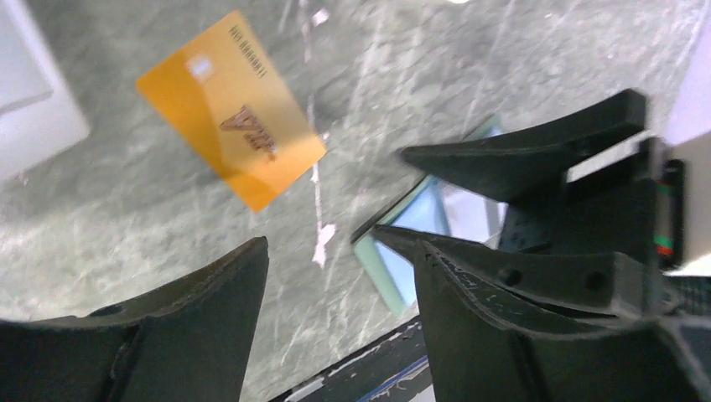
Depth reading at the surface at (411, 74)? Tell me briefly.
Around 0.224 m.
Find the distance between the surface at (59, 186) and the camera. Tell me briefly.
Looks like 0.144 m.
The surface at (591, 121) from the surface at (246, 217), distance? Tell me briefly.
Roughly 0.178 m in a straight line.
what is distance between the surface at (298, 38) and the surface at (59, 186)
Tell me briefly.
Close to 0.121 m.
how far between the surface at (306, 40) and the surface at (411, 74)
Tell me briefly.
Around 0.075 m, point to point.
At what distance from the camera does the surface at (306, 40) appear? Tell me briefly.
Approximately 0.178 m.
